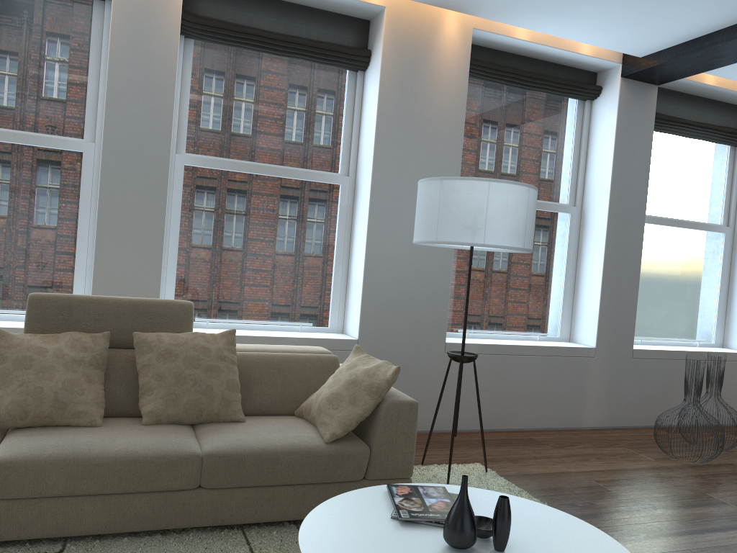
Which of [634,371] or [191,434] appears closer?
[191,434]

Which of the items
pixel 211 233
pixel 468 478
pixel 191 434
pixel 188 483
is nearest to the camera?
pixel 188 483

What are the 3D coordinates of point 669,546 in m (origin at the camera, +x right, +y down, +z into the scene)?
(1.44, 1.28, 3.04)

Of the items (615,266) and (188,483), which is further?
(615,266)

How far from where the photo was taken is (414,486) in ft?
7.66

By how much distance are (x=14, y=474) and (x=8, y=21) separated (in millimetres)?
2910

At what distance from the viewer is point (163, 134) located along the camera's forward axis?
396 centimetres

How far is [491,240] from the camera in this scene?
11.2ft

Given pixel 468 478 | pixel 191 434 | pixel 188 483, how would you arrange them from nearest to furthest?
1. pixel 188 483
2. pixel 191 434
3. pixel 468 478

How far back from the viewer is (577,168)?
5.53 metres

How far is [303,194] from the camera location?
464cm

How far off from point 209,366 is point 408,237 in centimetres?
196

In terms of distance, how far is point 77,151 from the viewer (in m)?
4.09

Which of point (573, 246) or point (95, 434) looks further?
point (573, 246)

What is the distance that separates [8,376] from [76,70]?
2207 millimetres

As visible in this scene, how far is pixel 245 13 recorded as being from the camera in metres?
4.38

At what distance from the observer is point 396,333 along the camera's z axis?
460cm

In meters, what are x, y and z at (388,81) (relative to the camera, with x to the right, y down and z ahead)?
(0.14, -1.36, 4.47)

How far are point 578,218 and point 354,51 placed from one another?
2.40m

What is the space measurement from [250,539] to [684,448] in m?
3.65

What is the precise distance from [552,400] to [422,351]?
1.25m

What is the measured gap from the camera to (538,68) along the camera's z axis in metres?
5.25

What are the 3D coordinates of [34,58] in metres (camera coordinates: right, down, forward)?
(-2.10, -1.37, 4.01)
